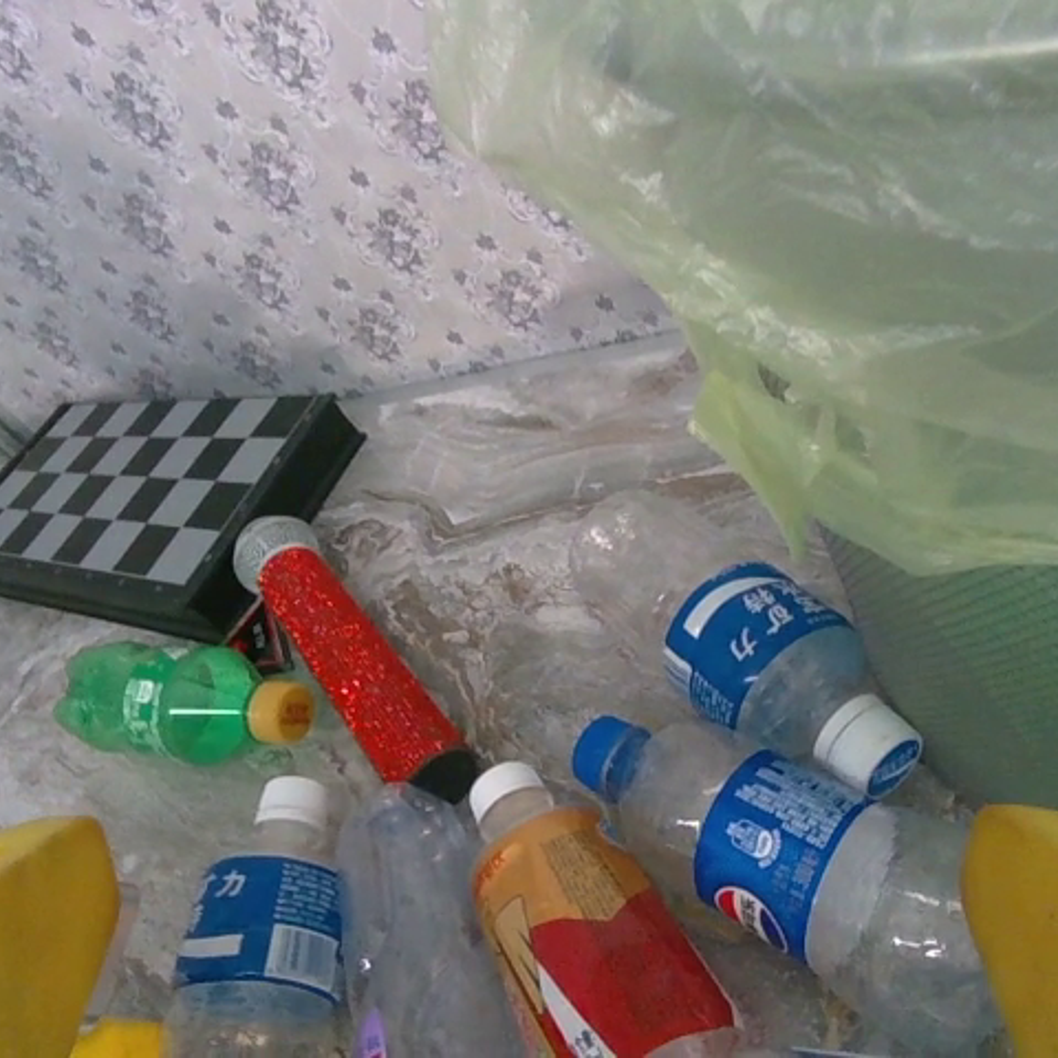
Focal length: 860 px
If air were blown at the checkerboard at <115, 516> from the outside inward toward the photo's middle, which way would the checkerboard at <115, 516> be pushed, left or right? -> Right.
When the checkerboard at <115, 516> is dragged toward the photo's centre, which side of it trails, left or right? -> Left.
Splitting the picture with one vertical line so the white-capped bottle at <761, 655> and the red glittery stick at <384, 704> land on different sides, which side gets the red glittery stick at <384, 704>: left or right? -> Left.
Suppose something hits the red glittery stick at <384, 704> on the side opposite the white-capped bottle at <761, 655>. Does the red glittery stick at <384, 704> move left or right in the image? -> Right.
